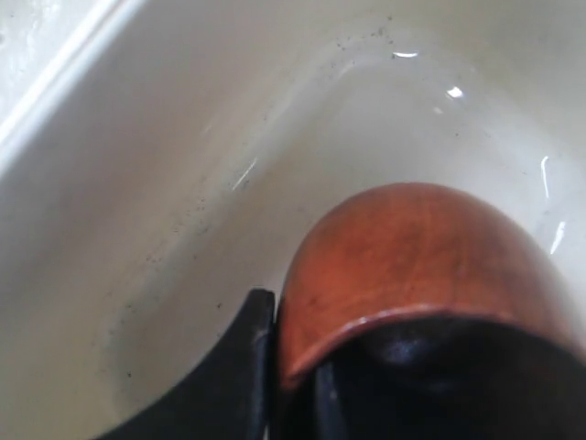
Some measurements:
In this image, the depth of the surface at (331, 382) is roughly 3 inches.
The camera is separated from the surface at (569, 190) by 8 inches.
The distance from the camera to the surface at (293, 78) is 8 inches.
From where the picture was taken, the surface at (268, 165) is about 8 inches away.
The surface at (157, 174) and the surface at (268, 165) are 2 inches apart.
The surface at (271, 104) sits 8 inches from the camera.
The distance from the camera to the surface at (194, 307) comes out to 8 inches.
